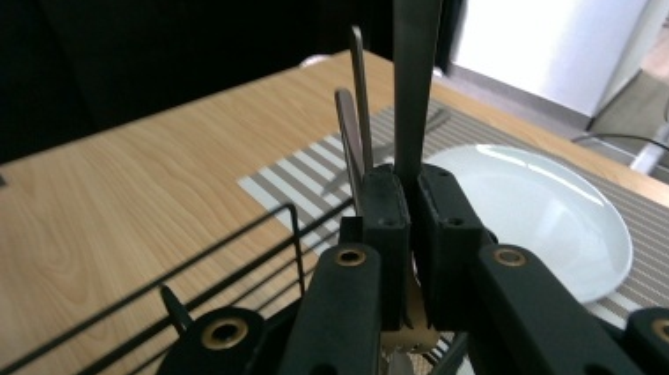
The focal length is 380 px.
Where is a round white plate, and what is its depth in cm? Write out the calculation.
Position in the image: (548, 213)
Edges: (460, 148), (626, 273)
Size in the image = sqrt((626 - 460)**2 + (273 - 148)**2) = 208 px
Actual size ~ 19.2 cm
Distance from the camera = focal length * actual size / size in the image = 380 * 19.2 / 208 = 35.1 cm
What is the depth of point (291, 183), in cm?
38.9
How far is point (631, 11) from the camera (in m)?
1.361
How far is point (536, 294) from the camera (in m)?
0.061
